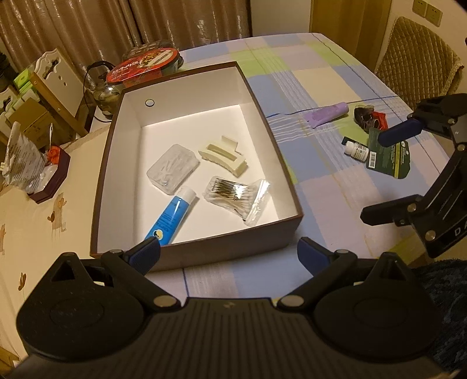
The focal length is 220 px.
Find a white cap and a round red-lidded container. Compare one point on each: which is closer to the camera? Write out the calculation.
White cap: at (185, 192), depth ~ 34.1 cm
Round red-lidded container: at (159, 62), depth ~ 46.5 cm
Comparison: 34.1 < 46.5
Closer: white cap
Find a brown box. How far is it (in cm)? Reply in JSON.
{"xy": [201, 104], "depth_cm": 45.8}
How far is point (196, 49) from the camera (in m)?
0.659
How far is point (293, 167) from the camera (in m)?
0.376
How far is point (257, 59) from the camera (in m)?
0.586
